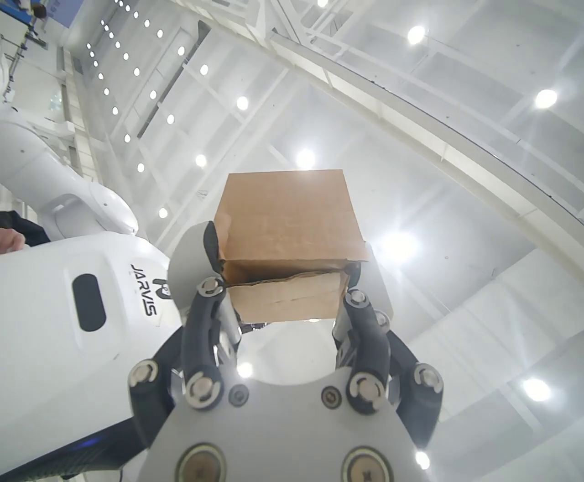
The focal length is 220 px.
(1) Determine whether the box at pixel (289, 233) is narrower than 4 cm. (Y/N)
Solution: N
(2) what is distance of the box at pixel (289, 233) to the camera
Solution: Roughly 4.5 in.
